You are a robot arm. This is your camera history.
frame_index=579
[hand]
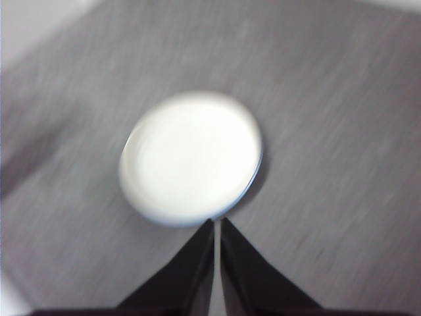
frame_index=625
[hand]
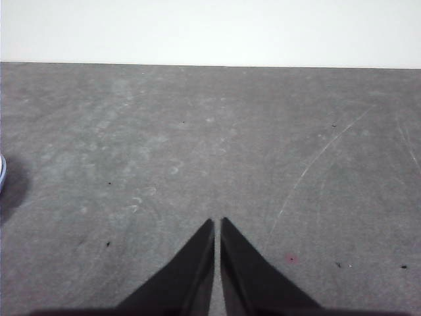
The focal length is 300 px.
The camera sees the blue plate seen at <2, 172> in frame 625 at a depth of 30.5 cm.
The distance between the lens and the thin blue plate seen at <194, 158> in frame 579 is 46.6 cm.
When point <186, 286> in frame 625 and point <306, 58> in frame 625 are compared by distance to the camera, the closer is point <186, 286> in frame 625.
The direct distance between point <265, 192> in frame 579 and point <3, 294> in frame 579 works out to 37.7 cm.
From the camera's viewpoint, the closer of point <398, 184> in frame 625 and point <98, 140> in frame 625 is point <398, 184> in frame 625.
